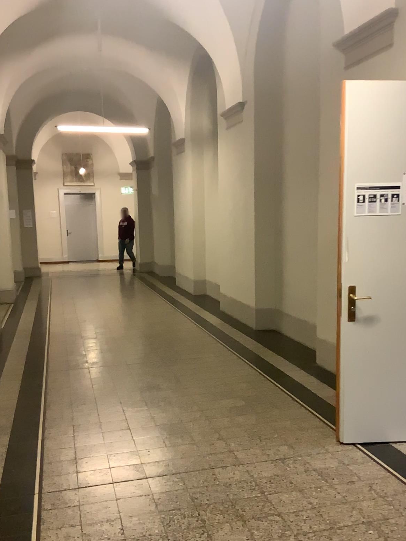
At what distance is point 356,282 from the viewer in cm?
362

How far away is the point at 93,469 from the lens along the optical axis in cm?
339

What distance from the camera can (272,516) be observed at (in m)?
2.83

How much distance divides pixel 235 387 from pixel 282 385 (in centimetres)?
42

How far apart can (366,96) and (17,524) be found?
125 inches

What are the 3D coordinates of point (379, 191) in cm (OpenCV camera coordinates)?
(113, -50, 356)

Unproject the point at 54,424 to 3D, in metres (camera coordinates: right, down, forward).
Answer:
(-1.11, 1.15, 4.12)

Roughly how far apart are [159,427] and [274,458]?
3.15 feet

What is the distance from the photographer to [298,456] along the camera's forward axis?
11.6ft

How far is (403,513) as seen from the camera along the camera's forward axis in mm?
2825

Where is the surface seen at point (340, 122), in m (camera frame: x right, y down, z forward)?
(0.87, -0.94, 3.58)

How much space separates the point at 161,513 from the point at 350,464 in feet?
4.09

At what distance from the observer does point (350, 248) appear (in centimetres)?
361

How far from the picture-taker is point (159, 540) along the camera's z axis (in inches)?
104

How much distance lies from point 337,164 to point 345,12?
6.97 ft

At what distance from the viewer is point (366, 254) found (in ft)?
11.8

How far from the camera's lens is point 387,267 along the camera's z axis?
11.9 feet
